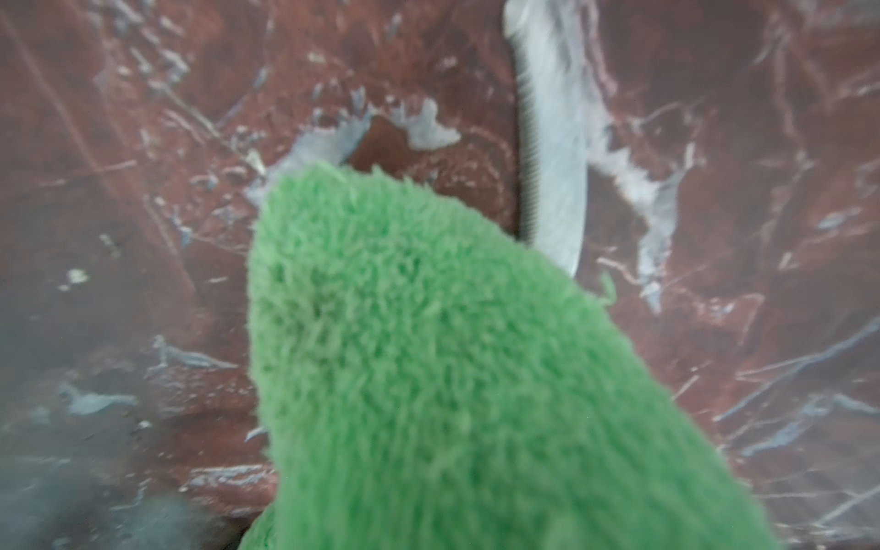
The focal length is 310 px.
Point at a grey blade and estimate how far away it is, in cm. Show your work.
Position in the image: (555, 157)
Endpoints: (519, 140), (585, 134)
Size in the image = sqrt((585 - 519)^2 + (140 - 134)^2) = 66 px
Physical size: about 1.4 cm
Depth = focal length * physical size / size in the image = 310 * 1.4 / 66 = 6.6 cm
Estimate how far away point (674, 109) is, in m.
0.065
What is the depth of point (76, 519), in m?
0.146
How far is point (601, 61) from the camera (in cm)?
6.0
